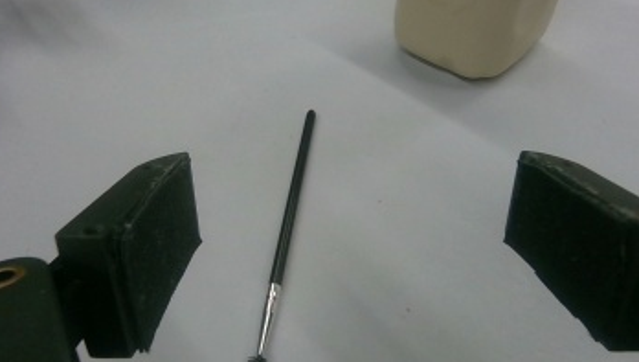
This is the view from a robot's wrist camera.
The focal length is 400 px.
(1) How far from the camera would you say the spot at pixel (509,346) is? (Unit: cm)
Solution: 14.8
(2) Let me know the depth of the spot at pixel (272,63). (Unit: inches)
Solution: 11.2
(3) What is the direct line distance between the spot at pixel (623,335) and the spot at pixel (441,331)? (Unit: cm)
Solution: 8.6
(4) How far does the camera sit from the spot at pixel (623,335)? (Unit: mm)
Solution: 74
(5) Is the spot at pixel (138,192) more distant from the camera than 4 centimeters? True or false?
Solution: True
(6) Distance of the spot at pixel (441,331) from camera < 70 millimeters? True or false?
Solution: False
